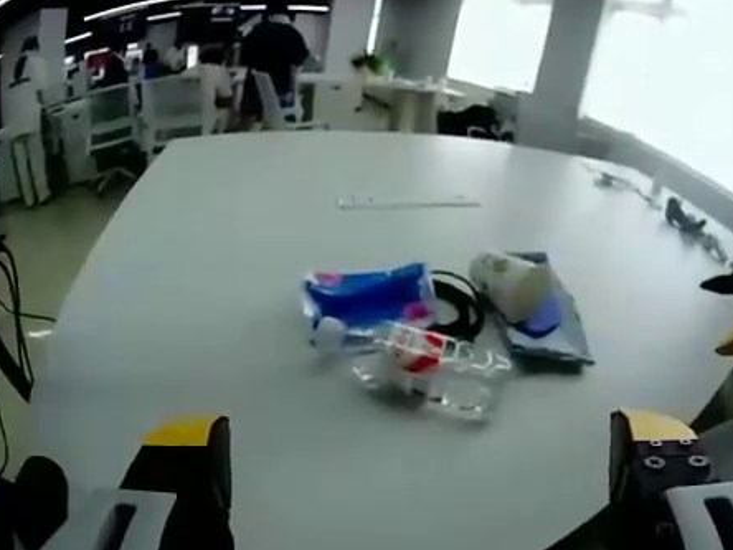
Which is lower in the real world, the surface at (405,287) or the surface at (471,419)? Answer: surface at (471,419)
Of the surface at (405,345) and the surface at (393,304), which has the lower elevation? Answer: surface at (393,304)
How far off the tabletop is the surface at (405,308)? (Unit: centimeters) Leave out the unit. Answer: 2.5
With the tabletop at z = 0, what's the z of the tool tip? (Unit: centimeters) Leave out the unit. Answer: 15.6
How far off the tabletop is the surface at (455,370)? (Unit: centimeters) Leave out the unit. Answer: 4.8
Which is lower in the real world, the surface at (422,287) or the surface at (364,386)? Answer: surface at (364,386)
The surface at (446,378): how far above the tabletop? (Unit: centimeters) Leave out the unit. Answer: 4.1
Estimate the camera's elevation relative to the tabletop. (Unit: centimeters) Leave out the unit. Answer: 26.7
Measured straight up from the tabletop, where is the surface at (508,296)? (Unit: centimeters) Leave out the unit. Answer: 5.3
